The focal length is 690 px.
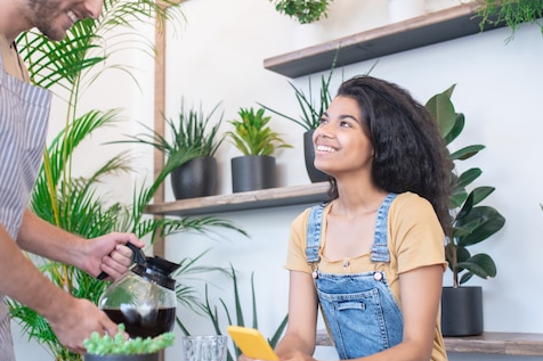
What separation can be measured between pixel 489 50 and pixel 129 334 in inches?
74.8

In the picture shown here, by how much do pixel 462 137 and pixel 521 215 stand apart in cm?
36

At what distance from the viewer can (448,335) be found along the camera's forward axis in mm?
2242

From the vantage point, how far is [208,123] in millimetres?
3382

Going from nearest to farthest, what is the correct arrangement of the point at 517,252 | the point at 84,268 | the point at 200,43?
the point at 84,268, the point at 517,252, the point at 200,43

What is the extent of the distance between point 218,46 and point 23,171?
2.29 m

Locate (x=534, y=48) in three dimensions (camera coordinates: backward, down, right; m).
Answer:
(-2.45, -0.47, 0.92)

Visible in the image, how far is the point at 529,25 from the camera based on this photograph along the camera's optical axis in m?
2.45

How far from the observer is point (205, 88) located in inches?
135

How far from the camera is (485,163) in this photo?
2522mm

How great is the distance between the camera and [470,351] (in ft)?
7.07

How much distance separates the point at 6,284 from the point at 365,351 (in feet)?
2.95

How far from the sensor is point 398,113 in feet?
5.93

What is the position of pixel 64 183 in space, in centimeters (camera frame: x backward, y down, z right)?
(-271, 1, -82)

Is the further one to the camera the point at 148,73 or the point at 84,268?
the point at 148,73

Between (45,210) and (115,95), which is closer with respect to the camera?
(45,210)

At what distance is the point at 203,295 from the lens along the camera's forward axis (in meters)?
3.30

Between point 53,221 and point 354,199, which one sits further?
point 53,221

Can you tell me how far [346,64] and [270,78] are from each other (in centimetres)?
42

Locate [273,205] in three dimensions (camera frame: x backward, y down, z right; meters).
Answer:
(-3.03, 0.11, 0.01)

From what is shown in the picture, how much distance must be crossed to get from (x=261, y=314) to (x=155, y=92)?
1318mm

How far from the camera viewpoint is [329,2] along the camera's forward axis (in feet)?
9.78

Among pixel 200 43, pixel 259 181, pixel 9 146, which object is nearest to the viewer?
pixel 9 146
